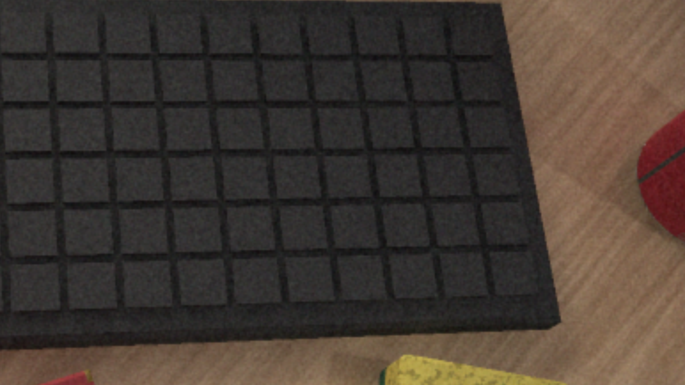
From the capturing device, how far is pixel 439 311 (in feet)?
1.50

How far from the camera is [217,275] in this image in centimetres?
43.5

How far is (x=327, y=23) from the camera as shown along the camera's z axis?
0.48m

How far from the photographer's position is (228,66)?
0.47m
